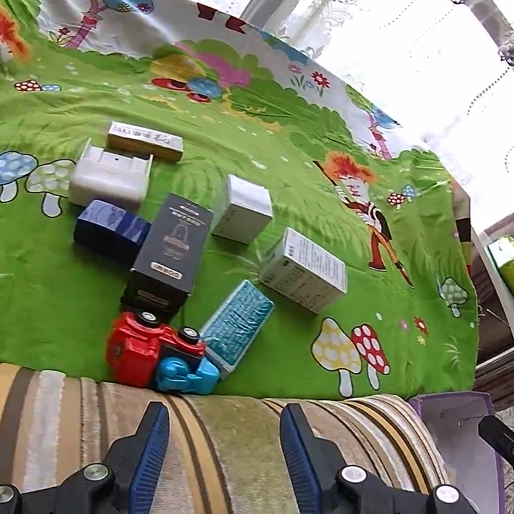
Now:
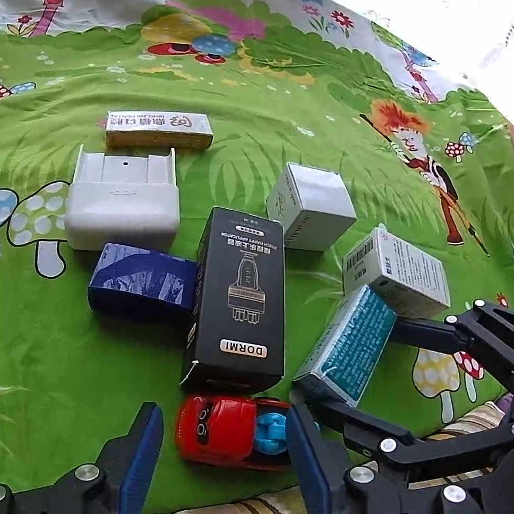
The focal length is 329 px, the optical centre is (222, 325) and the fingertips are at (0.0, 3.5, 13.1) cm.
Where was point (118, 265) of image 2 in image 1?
[99, 211]
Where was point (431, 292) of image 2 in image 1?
[328, 278]
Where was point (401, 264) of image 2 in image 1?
[303, 253]
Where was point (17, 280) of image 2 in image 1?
[26, 212]
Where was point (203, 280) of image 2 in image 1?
[151, 228]
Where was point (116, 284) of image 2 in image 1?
[94, 219]
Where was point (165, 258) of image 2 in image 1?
[131, 216]
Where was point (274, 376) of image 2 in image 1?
[184, 292]
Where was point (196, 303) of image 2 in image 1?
[142, 241]
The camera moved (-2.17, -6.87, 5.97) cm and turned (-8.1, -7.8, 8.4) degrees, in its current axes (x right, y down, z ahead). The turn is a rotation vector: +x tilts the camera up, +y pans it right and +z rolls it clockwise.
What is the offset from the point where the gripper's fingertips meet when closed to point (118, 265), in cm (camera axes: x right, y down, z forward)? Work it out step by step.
Match in image 1: (99, 211)
Lens distortion: too large to triangulate
Depth ≈ 14.4 cm
Right of the camera ≈ -4.8 cm
Down from the camera ≈ -2.8 cm
From the fingertips = (right, down, depth) - fingertips = (-4.8, -2.8, 14.4) - (0.0, 3.5, 13.1) = (-4.8, -6.3, 1.3) cm
Between the fingers? no
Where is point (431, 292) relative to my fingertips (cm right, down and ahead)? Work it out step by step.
Match in image 1: (328, 278)
Lens distortion: significant, but it mostly cancels in the depth
With the camera's turn undone = (328, 278) rotated by (8.1, 7.8, -8.4) degrees = (372, 205)
Disparity in y = 205 - 292 = -87 px
Pixels from centre = 205 - 325 = -120 px
Depth = (focal length · move down - pixels from centre · move ahead) / disparity = (329 · (-6.87) - (-120) · 5.97) / (-87) = (-2260.23 - (-716.4)) / (-87) = -1543.83 / (-87) = 17.7 cm
Right of the camera ≈ 13.2 cm
Down from the camera ≈ -2.0 cm
From the fingertips = (right, down, depth) - fingertips = (13.2, -2.0, 17.7) - (0.0, 3.5, 13.1) = (13.2, -5.5, 4.6) cm
Between the fingers? no
